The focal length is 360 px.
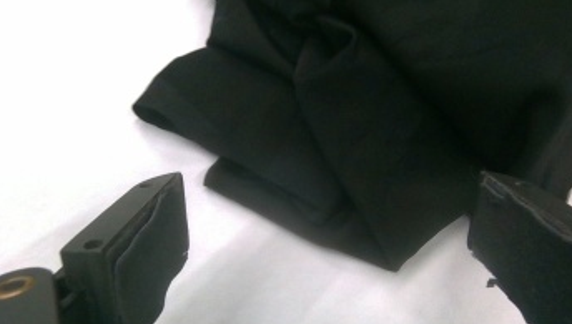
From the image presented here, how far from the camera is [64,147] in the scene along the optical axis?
0.142 meters

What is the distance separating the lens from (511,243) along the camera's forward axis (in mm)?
78

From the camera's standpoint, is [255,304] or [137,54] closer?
[255,304]

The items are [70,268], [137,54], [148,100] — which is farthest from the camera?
[137,54]

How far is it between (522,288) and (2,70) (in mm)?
204

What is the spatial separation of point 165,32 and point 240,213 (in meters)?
0.111

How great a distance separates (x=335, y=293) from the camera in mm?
125

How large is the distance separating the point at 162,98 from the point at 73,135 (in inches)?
1.56

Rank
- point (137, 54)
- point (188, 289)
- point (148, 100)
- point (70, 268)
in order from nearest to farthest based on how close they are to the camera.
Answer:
point (70, 268) → point (188, 289) → point (148, 100) → point (137, 54)

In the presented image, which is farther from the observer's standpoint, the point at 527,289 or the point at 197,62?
the point at 197,62

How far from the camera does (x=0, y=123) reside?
144 millimetres

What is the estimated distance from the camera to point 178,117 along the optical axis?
136mm

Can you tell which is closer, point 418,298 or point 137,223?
point 137,223

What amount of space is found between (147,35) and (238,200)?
0.353ft

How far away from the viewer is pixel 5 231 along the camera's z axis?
0.399 ft

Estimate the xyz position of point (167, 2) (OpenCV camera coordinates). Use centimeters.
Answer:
(-6.4, -8.6, 19.7)

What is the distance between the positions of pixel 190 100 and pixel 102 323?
94mm

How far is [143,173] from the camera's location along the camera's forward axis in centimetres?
13.8

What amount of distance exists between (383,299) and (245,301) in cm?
4.9

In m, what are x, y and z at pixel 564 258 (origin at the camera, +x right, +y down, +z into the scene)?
(0.051, 0.018, 0.064)

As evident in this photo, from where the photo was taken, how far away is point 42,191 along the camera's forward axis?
0.429ft

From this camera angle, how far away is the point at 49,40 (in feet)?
0.559

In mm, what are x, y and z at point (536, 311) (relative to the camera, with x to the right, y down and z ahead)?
(50, 30, 71)
